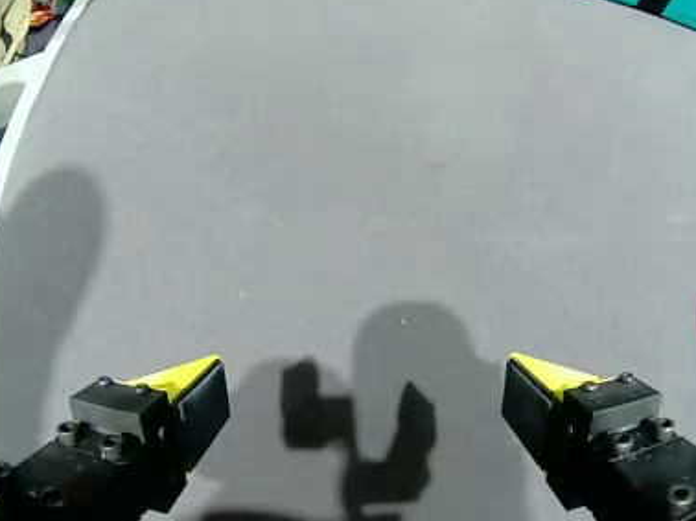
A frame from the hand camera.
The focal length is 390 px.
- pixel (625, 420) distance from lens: 2.5 inches.
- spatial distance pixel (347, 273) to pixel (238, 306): 2.7 inches.
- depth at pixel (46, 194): 10.0 inches.
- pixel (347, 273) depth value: 9.4 inches.
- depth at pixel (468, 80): 11.3 inches.
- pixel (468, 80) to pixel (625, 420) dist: 11.5 inches.
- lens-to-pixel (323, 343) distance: 8.9 inches.
